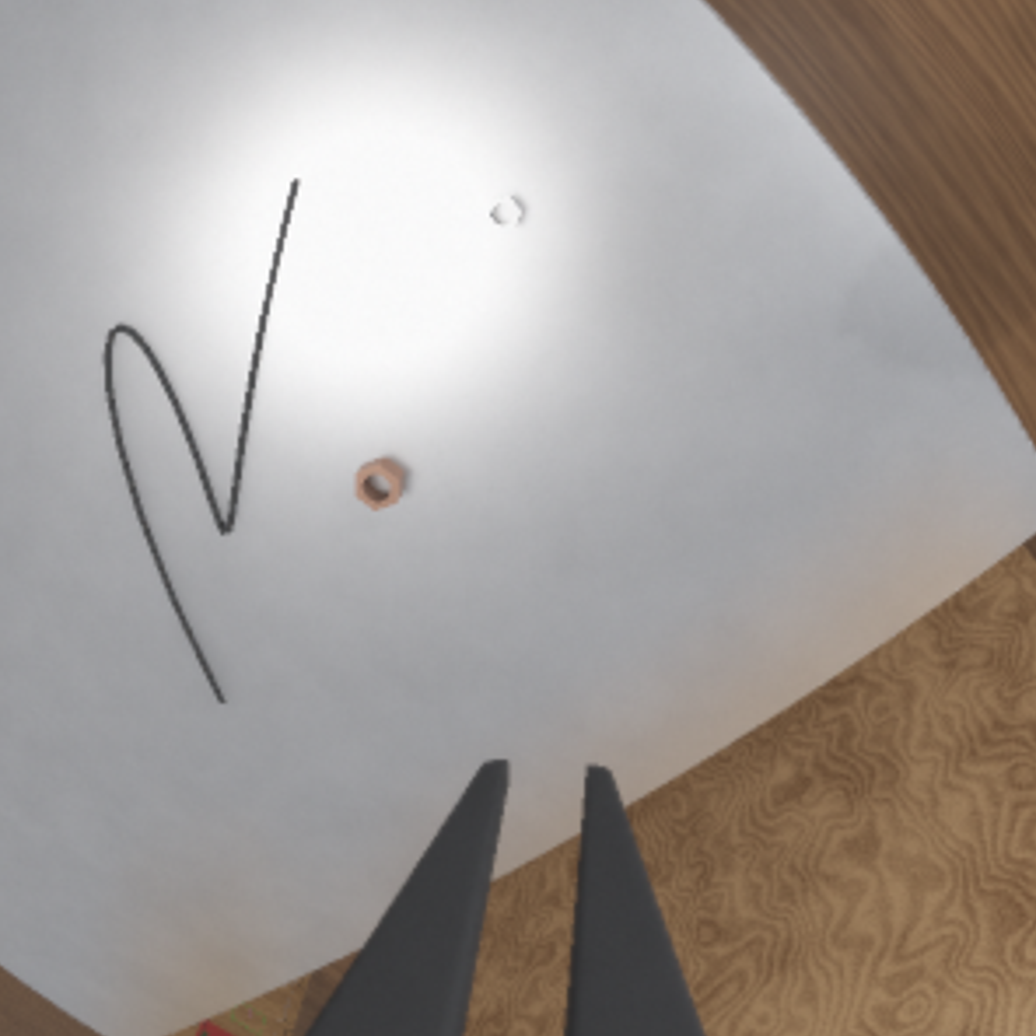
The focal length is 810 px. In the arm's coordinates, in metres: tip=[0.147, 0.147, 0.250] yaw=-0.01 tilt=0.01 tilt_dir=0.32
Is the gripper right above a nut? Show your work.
Nut: pixel (376, 495)
Going straight down, the gripper lands at: (599, 370)
Gap right in the image ≈ -0.094 m
Gap up in the image ≈ -0.056 m
Image right, in the arm's axes = (cos(yaw), sin(yaw)) = (cos(-0.01), sin(-0.01)) = (1.000, -0.010)
Image up, in the arm's axes = (-sin(yaw), cos(yaw)) = (0.010, 1.000)
Move = gap right × image right + gap up × image up = -0.094 × (1.000, -0.010) + (-0.056) × (0.010, 1.000) = (-0.095, -0.055) m
Goal = tip + move = (0.147, 0.147) + (-0.095, -0.055) = (0.052, 0.092) m
Length of the move = √((-0.095)² + (-0.055)²) = 0.110 m
Lined up (within 0.02 m)? 0.110 ≥ 0.02, so no
